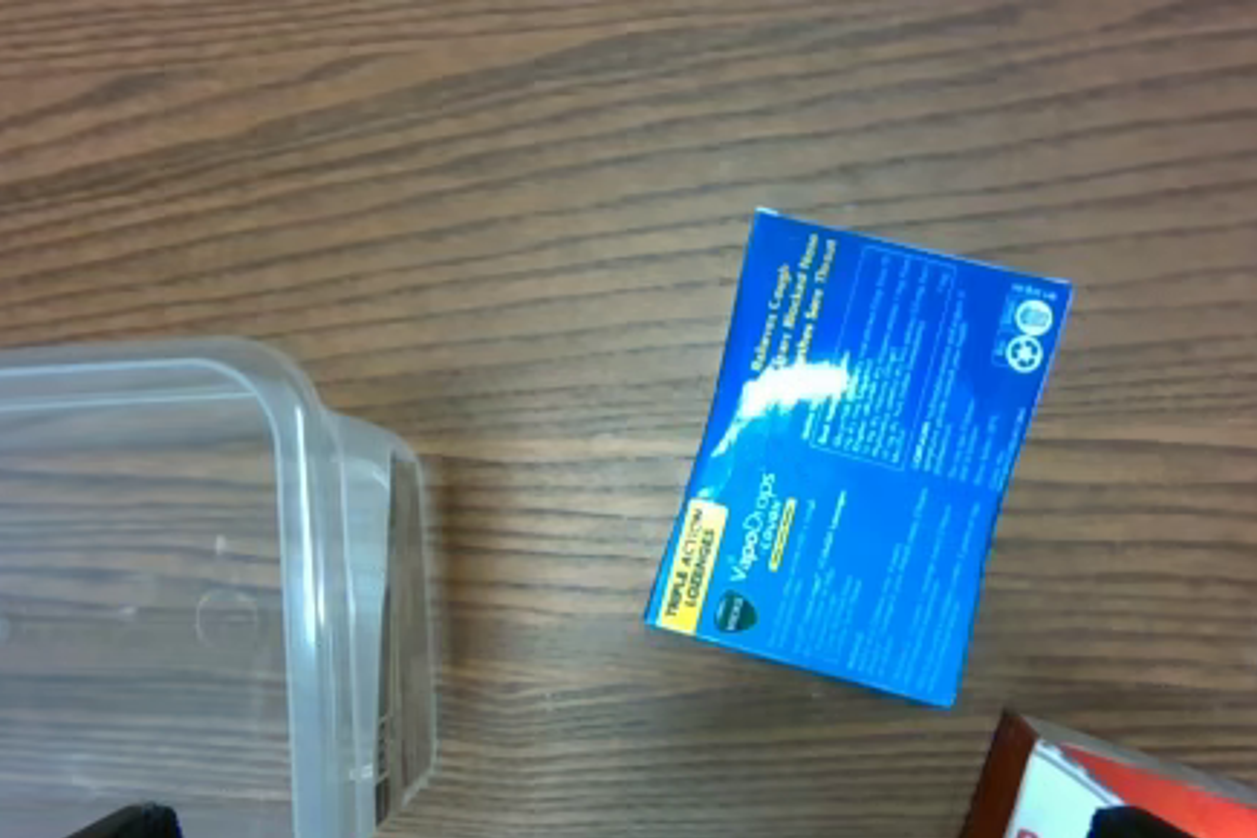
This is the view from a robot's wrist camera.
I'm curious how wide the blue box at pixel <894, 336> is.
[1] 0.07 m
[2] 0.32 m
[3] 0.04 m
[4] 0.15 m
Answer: [1]
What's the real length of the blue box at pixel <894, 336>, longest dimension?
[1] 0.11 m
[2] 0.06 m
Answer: [1]
